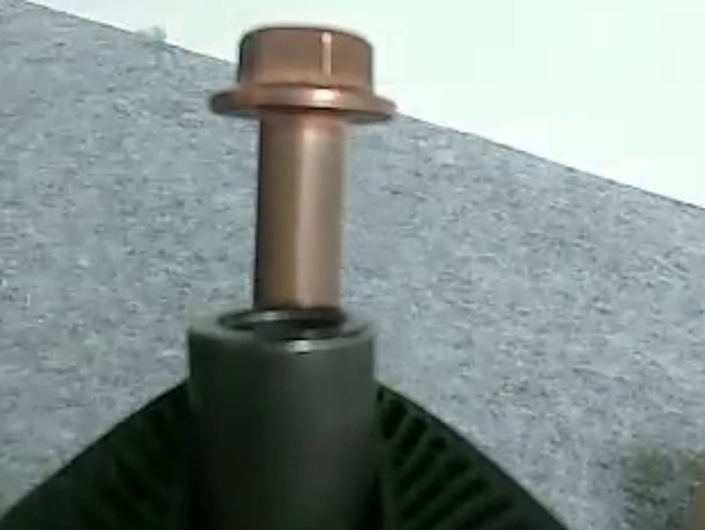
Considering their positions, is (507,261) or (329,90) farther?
(507,261)

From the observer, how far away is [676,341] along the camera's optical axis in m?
0.369

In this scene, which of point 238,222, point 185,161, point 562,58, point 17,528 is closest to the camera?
point 17,528

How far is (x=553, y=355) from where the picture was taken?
13.76 inches

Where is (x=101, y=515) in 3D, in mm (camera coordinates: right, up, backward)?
(-24, -23, -99)

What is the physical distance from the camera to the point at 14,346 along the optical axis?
0.306m

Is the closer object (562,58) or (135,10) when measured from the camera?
(562,58)

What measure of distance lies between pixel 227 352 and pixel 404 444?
2.4 centimetres

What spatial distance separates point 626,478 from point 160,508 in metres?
0.232

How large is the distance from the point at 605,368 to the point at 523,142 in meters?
0.148

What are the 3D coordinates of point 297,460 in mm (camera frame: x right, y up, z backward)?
(-6, -20, -108)

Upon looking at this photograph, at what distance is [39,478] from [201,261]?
108 mm

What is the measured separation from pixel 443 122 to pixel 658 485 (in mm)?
215

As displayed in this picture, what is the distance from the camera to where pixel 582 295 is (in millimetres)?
382

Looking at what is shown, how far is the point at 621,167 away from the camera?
45.7 centimetres

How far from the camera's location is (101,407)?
292 mm

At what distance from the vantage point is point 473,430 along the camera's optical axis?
31.2 centimetres

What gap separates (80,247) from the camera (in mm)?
350

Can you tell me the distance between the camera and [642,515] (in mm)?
296

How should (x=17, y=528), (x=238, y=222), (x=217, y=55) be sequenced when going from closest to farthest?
(x=17, y=528) → (x=238, y=222) → (x=217, y=55)

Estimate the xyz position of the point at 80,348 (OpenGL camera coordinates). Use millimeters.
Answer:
(-81, -25, -310)

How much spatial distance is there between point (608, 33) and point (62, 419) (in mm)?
275

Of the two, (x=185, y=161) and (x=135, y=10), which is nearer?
(x=185, y=161)
